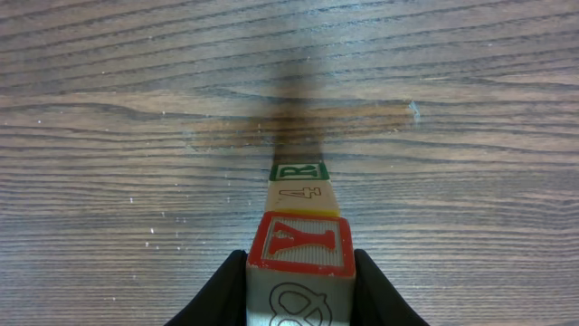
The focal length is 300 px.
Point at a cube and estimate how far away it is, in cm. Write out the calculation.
Pixel: (300, 268)
Opposite edges: (246, 268), (354, 268)
Span in the image = 354 − 246 = 108 px
Physical span ≈ 3.0 cm
Depth = focal length × physical span ÷ span in the image = 300 × 3.0 ÷ 108 = 8.3 cm
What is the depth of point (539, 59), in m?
0.152
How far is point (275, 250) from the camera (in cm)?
8.7
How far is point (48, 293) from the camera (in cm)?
19.7
